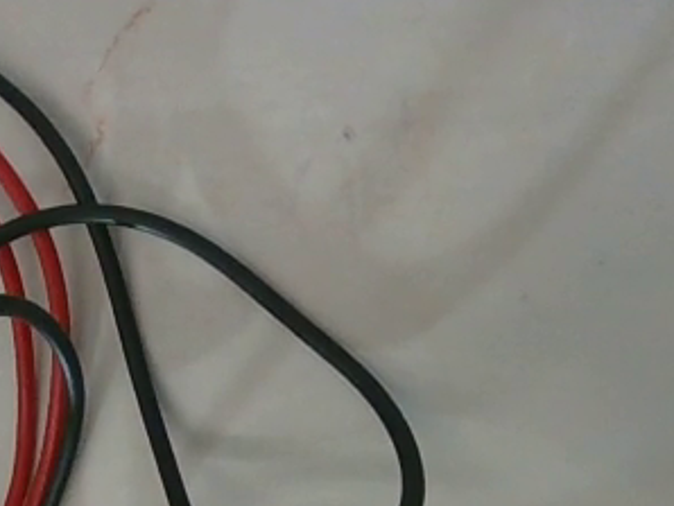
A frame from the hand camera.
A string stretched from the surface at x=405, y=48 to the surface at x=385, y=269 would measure 3.3 cm.
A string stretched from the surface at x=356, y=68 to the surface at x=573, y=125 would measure 3.3 cm.
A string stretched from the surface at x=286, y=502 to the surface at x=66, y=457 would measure 4.0 cm.
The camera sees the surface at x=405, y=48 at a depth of 13.5 cm.
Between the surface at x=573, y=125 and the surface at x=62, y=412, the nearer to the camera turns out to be the surface at x=573, y=125.
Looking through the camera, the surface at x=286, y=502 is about 14.1 cm away.
